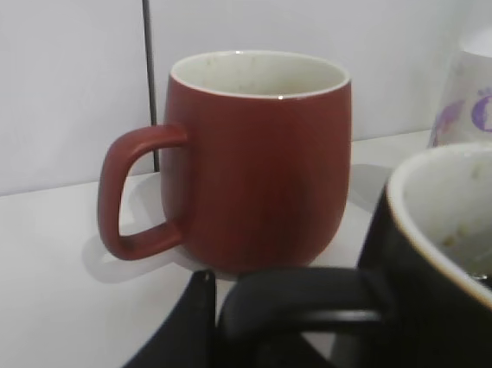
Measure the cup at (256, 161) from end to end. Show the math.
Actual size ~ 10.1 cm
Endpoints: (111, 147), (347, 171)
Apparent size = sqrt((347 - 111)**2 + (171 - 147)**2) = 237 px
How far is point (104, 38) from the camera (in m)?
0.236
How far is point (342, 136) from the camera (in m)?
0.176
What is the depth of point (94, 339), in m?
0.160
